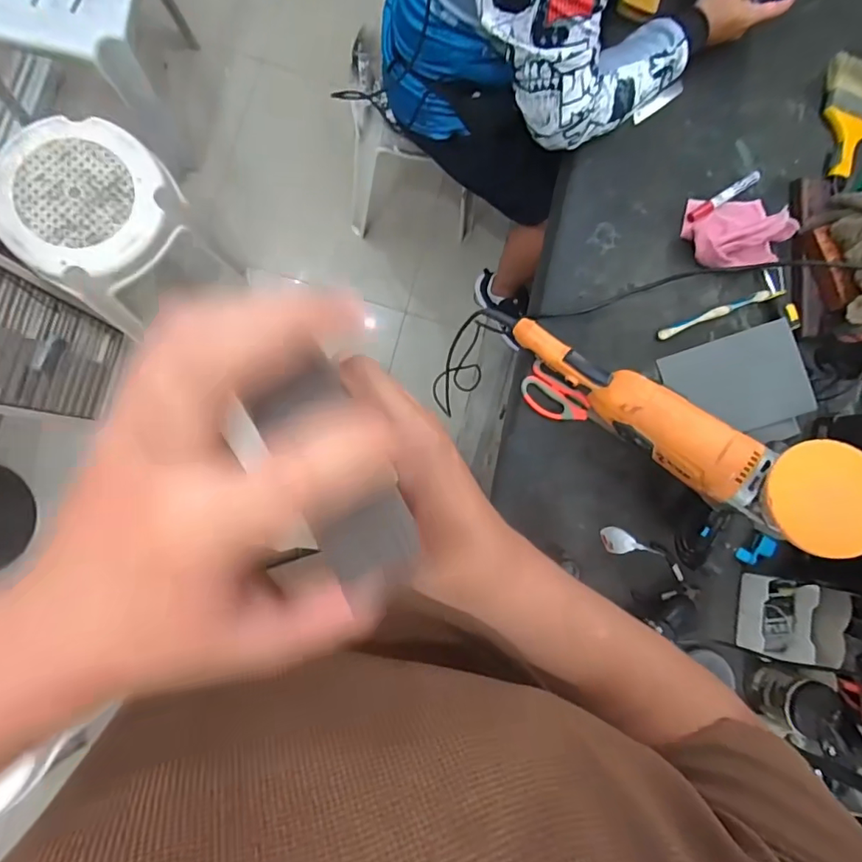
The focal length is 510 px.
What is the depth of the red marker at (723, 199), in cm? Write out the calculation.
Edges: (686, 219), (760, 174)
True size across the view ≈ 13.2 cm
Apparent size = sqrt((760 - 686)^2 + (219 - 174)^2) = 87 px
Depth = focal length * true size / apparent size = 510 * 13.2 / 87 = 77.4 cm
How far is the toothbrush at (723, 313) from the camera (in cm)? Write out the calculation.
Edges: (656, 337), (776, 291)
True size across the view ≈ 19.0 cm
Apparent size = sqrt((776 - 656)^2 + (337 - 291)^2) = 129 px
Depth = focal length * true size / apparent size = 510 * 19.0 / 129 = 75.1 cm
